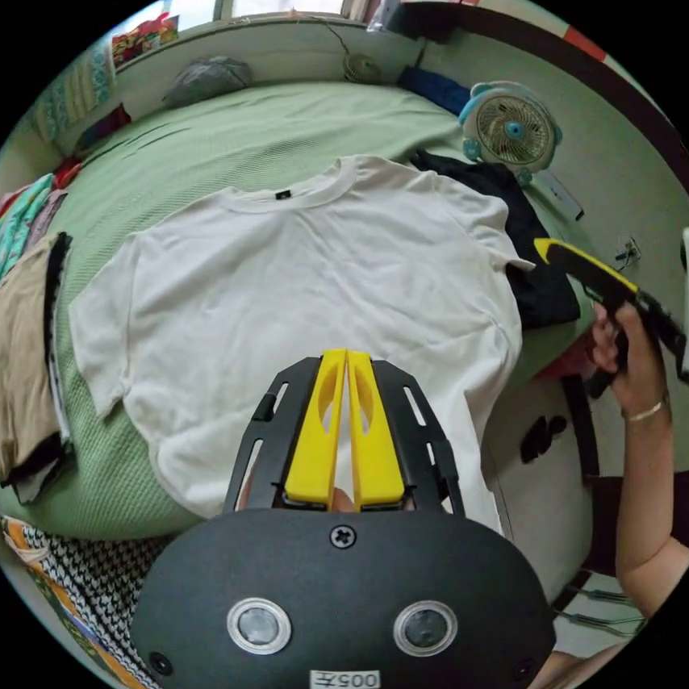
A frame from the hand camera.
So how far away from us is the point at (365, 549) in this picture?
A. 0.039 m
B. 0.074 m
A
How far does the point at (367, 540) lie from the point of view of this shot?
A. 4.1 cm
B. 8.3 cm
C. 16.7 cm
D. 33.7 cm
A
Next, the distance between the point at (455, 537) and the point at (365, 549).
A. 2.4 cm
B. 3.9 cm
A
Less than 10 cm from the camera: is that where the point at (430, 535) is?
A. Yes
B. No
A
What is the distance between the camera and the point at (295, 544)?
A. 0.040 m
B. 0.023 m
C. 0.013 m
A
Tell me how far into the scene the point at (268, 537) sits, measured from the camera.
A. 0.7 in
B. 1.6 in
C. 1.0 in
B
